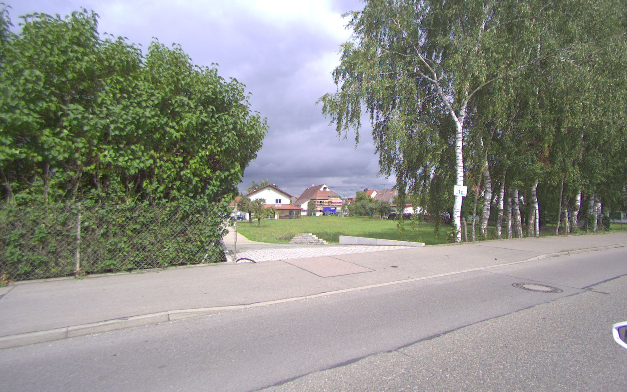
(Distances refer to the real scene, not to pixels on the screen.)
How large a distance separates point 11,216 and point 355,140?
11.1m

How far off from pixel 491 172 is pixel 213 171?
11914 millimetres

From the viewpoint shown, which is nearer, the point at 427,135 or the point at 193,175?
the point at 193,175

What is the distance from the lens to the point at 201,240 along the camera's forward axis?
6.89 m

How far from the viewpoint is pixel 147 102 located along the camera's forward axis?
19.4ft

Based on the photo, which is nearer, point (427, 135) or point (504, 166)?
point (504, 166)

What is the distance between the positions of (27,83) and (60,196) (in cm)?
184

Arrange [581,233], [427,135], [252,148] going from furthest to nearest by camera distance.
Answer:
1. [581,233]
2. [427,135]
3. [252,148]

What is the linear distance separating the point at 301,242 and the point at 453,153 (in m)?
7.04

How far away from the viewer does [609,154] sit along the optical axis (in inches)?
683

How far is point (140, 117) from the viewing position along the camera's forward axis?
5803 millimetres

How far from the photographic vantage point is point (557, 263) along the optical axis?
8397mm

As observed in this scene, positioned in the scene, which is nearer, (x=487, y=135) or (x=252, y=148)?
(x=252, y=148)

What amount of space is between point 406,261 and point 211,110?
5.43 meters

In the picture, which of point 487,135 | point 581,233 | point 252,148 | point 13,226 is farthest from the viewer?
point 581,233

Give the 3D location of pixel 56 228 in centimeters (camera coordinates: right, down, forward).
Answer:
(-460, 52, 569)

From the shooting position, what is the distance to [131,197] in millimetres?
6349

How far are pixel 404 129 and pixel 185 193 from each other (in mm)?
8222

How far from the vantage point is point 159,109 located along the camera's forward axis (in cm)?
635

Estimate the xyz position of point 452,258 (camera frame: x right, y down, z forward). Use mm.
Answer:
(3486, 1484, 8220)

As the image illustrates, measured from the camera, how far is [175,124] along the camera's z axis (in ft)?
20.3

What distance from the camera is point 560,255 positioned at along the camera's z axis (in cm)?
915

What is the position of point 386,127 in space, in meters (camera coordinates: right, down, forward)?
(3.21, -3.10, 14.72)
